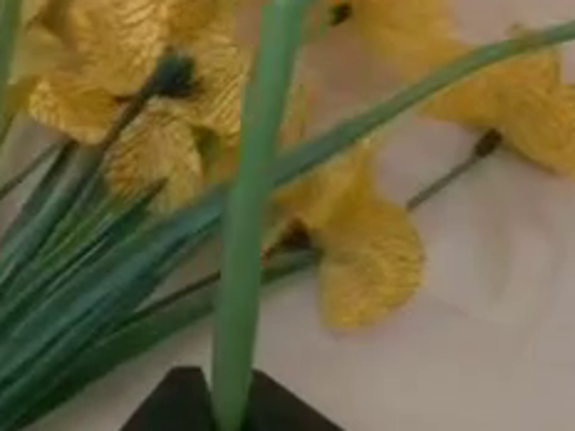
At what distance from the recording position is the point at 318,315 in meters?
0.146

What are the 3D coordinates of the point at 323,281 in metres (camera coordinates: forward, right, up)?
(0.140, 0.006, -0.011)

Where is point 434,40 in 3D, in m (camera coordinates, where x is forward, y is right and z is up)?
(0.146, 0.024, 0.030)

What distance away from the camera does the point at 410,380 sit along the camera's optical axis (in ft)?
0.471

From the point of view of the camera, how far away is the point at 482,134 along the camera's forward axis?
0.498 feet

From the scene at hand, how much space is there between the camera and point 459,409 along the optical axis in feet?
0.469

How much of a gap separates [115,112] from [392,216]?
49mm

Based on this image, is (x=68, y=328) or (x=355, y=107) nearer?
(x=68, y=328)

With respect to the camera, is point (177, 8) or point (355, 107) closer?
point (177, 8)

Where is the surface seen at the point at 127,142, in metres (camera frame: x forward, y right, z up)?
(0.127, -0.026, 0.012)

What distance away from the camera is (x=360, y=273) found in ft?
0.451

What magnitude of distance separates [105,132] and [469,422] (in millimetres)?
79

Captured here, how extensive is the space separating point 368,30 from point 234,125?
0.108 ft

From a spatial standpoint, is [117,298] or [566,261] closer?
[117,298]

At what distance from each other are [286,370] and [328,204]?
3.1 cm

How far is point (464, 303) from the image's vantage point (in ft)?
0.482

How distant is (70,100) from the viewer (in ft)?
0.414

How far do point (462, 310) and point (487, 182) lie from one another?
0.024 meters

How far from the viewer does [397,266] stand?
13.7 centimetres

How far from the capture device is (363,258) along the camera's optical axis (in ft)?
0.451

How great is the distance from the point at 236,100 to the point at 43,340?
5.0 cm
